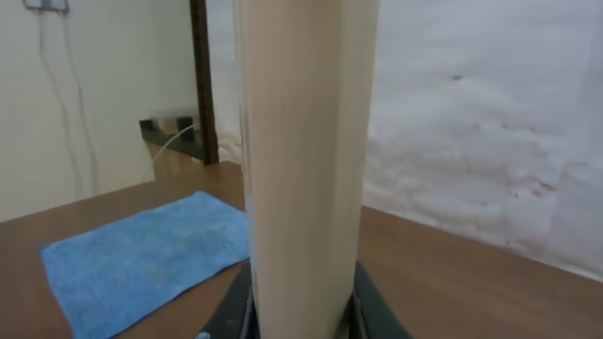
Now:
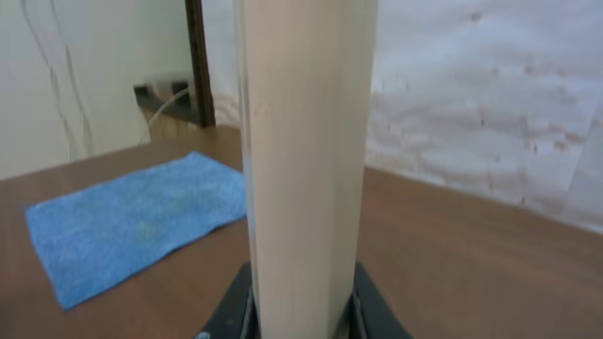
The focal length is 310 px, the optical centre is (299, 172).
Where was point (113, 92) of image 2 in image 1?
[120, 127]
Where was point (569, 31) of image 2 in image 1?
[536, 95]
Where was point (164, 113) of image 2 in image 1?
[169, 148]
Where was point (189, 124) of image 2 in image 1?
[193, 159]
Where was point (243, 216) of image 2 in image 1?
[247, 257]
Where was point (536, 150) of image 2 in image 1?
[517, 196]
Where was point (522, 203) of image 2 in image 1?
[507, 245]
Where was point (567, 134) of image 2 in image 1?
[542, 183]
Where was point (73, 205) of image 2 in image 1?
[87, 246]
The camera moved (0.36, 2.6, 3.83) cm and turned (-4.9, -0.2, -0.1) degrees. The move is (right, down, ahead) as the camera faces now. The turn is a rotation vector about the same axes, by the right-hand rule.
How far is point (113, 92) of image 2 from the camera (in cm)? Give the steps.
Same point in image 1: (120, 127)
Lens distortion: small
Without the rotation = (120, 127) rotated by (4.9, 0.2, 0.1) degrees = (119, 99)
Disparity in y = 99 - 92 = 7 px, too small to triangulate
Estimated depth ~ 138.8 cm
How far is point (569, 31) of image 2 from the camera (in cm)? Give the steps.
Same point in image 1: (536, 95)
Lens distortion: small
Without the rotation = (536, 95) rotated by (4.9, 0.2, 0.1) degrees = (544, 66)
Disparity in y = 66 - 31 = 35 px
Pixels from centre = 66 - 172 = -106 px
Depth = (focal length * move down - pixels from centre * move ahead) / disparity = (310 * 2.6 - (-106) * 3.83) / 35 = (806 - (-405.98)) / 35 = 1211.98 / 35 = 34.6 cm
